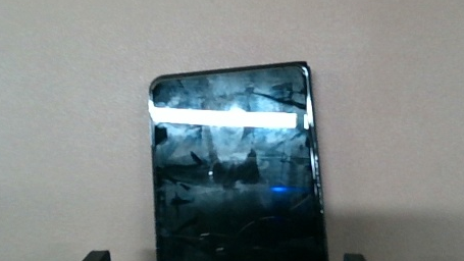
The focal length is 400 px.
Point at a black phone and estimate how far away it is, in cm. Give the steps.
Location: (244, 260)
Edge pixels: (155, 219), (322, 209)
Size in the image = sqrt((322 - 155)**2 + (219 - 209)**2) = 167 px
Actual size ~ 7.1 cm
Distance = focal length * actual size / size in the image = 400 * 7.1 / 167 = 17.0 cm
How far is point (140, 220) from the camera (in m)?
0.180
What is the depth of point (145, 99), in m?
0.186
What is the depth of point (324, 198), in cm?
17.5
